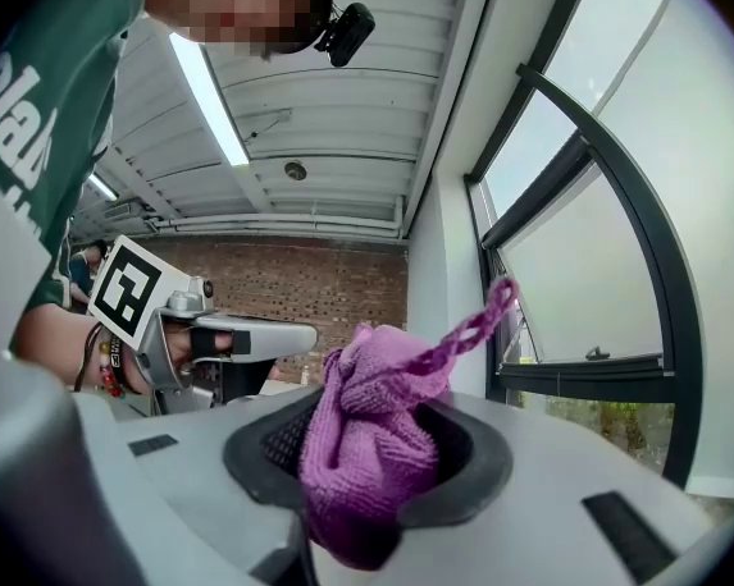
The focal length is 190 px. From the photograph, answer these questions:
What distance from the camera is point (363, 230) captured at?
2.063m

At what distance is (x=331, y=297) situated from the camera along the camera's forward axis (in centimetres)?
214.1

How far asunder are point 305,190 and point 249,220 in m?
0.786

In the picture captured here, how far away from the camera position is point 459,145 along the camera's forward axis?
1.070 metres

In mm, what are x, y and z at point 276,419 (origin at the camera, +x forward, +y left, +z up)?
(67, 36, -51)

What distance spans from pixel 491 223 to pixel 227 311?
279.3 cm

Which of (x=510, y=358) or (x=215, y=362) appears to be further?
(x=510, y=358)

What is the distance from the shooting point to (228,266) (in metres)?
2.213

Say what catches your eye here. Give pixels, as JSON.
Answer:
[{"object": "cloth", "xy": [369, 445]}]

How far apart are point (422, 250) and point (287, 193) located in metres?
1.684

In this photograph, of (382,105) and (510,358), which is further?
(382,105)

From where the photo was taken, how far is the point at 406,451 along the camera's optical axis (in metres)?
0.066

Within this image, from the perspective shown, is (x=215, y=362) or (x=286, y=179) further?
(x=286, y=179)

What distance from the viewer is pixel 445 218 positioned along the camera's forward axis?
1.188 m

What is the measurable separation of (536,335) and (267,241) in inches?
110.91

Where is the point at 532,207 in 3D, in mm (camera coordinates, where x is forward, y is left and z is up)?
(672, -750, 382)

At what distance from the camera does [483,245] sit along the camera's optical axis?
3.516 ft

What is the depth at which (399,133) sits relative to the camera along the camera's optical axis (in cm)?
129.4
